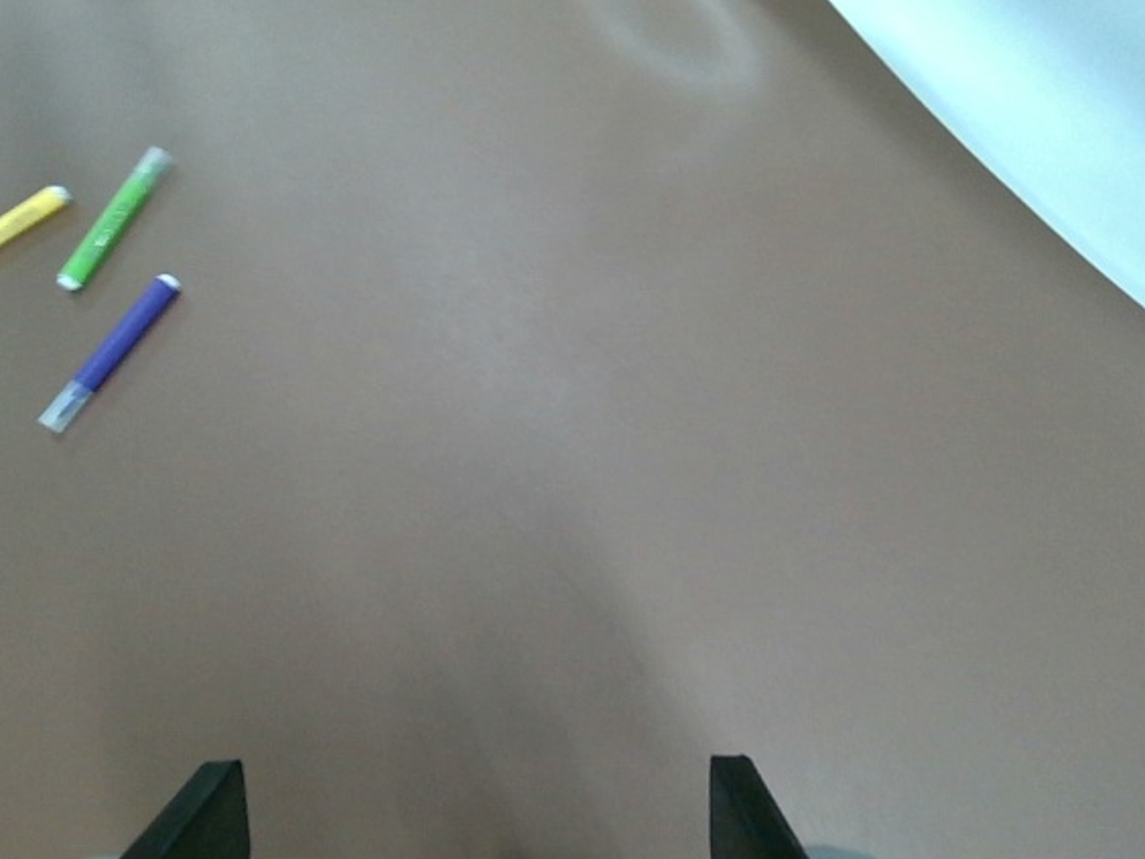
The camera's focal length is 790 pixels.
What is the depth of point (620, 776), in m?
0.364
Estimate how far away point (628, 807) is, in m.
0.358
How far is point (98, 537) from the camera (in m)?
0.485
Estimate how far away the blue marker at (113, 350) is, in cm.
53.5
